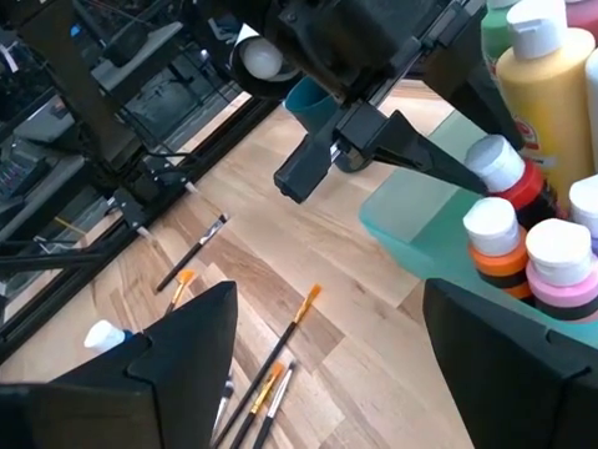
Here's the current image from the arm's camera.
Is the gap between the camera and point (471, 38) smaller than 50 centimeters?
Yes

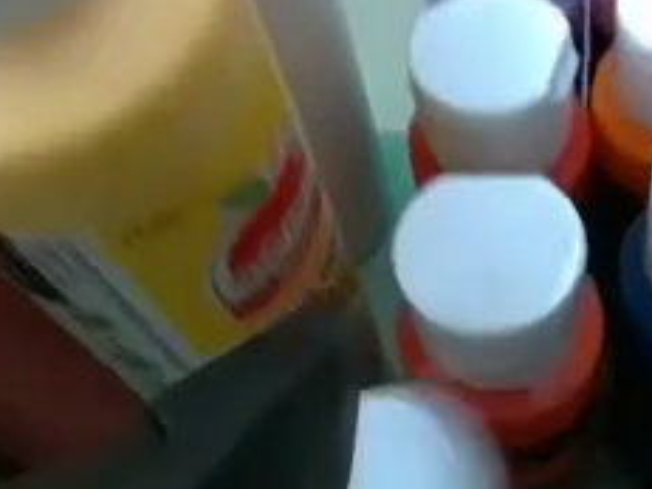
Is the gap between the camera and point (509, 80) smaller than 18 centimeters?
Yes

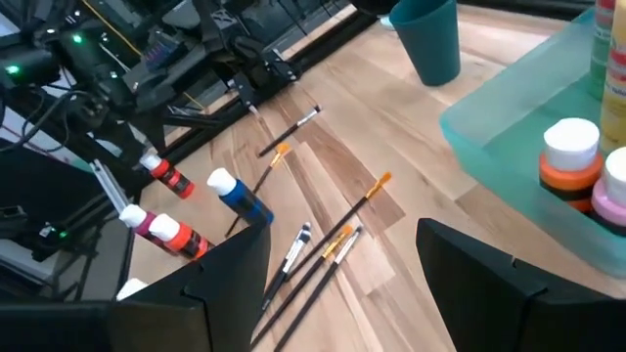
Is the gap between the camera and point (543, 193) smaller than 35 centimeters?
Yes

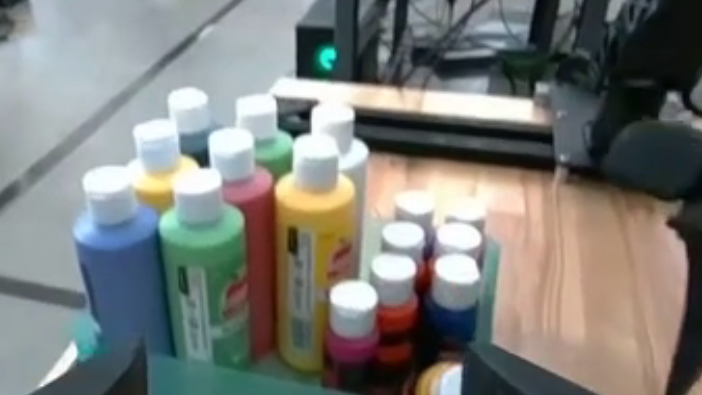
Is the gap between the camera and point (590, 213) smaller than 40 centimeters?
No

